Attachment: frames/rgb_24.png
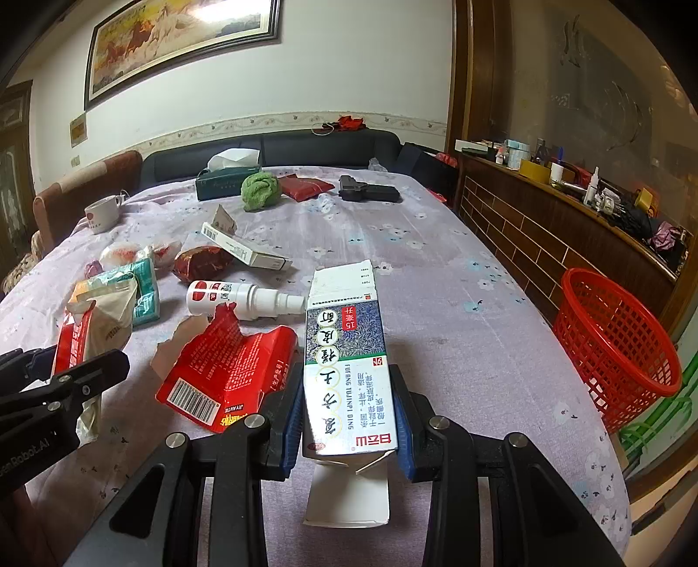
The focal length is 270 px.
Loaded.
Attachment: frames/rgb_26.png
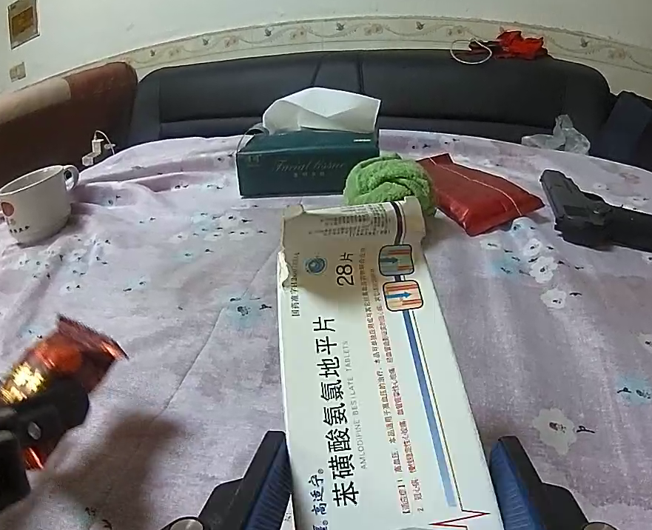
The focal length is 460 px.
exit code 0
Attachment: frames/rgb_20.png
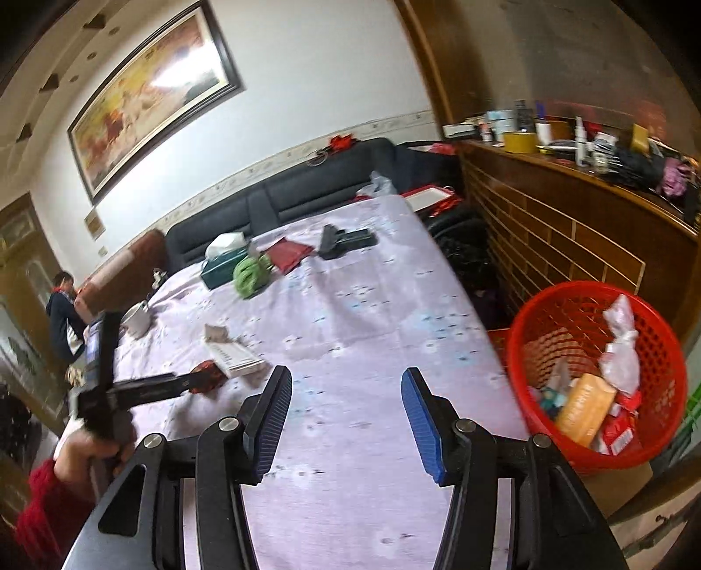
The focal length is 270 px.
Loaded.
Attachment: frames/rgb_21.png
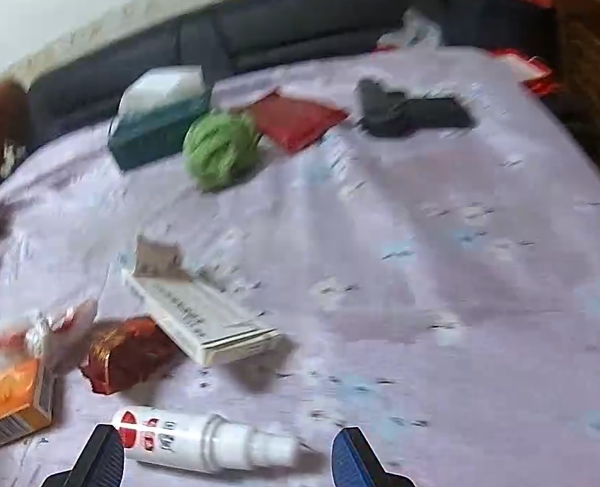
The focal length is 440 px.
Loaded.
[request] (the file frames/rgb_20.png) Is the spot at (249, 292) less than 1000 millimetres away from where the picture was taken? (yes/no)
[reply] yes
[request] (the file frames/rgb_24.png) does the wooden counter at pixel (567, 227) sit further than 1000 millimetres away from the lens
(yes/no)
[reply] no
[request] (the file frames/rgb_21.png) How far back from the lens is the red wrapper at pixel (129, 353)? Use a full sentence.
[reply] The photo places the red wrapper at pixel (129, 353) at a depth of 238 millimetres.
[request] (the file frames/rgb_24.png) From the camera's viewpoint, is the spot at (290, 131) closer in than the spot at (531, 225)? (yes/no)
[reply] no
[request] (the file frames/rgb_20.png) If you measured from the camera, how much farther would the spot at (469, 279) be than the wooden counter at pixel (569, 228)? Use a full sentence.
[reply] Depth-wise, the spot at (469, 279) exceeds the wooden counter at pixel (569, 228) by 536 millimetres.
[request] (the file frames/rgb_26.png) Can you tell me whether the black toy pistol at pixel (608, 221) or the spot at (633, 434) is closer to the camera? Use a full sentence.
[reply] Of the spot at (633, 434) and the black toy pistol at pixel (608, 221), the one nearer the lens is the spot at (633, 434).
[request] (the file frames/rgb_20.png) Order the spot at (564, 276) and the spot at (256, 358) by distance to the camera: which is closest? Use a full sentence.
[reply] Between the spot at (256, 358) and the spot at (564, 276), the nearer to the camera turns out to be the spot at (256, 358).
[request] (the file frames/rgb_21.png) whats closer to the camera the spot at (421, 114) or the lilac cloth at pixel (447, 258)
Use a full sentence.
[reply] Checking the spot at (421, 114) against the lilac cloth at pixel (447, 258), the one with less depth is the lilac cloth at pixel (447, 258).
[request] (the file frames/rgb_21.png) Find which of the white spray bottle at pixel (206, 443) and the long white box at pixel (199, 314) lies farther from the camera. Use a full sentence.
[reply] Ranking the white spray bottle at pixel (206, 443) and the long white box at pixel (199, 314) by depth, the farther comes out as the long white box.
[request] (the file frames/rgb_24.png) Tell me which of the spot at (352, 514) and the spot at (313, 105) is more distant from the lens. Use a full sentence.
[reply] Of the spot at (352, 514) and the spot at (313, 105), the more distant from the viewpoint is the spot at (313, 105).
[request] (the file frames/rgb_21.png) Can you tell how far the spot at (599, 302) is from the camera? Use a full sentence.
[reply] From where the picture was taken, the spot at (599, 302) is about 217 millimetres away.
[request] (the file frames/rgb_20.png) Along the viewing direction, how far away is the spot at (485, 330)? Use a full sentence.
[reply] The spot at (485, 330) appears at a camera distance of 275 millimetres.
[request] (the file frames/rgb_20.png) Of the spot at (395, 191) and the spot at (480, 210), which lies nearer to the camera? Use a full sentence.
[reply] Between the spot at (395, 191) and the spot at (480, 210), the one closer to the camera is the spot at (480, 210).
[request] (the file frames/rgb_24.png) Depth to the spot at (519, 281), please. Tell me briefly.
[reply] The camera depth at the spot at (519, 281) is 710 millimetres.
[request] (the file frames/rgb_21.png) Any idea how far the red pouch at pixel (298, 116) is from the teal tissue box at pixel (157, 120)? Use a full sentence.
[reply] A string stretched from the red pouch at pixel (298, 116) to the teal tissue box at pixel (157, 120) would measure 175 millimetres.
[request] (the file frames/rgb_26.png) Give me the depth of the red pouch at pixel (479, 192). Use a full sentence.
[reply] The camera is separated from the red pouch at pixel (479, 192) by 403 millimetres.
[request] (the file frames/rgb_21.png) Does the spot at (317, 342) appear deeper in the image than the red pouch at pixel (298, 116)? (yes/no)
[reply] no
